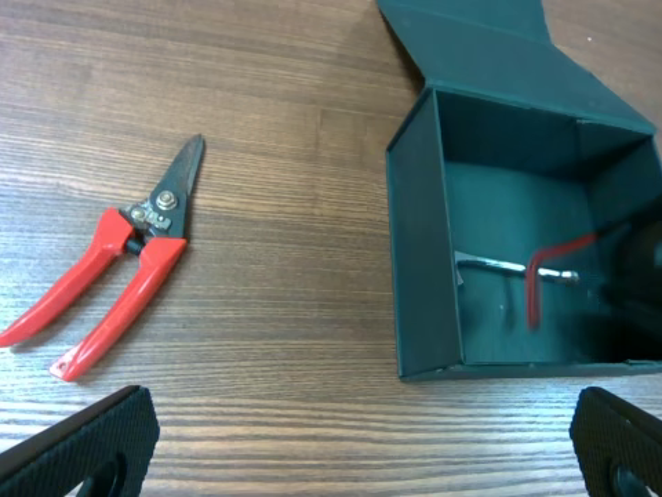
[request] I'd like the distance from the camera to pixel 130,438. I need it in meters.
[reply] About 0.089 m.
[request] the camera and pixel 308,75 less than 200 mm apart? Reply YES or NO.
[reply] NO
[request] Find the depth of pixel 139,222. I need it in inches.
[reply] Pixel 139,222 sits about 11.1 in away.
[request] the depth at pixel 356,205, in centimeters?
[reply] Approximately 33.4 cm.
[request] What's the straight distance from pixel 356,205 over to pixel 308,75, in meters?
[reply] 0.118 m
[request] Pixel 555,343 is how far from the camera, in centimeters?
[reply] 33.4 cm or so.
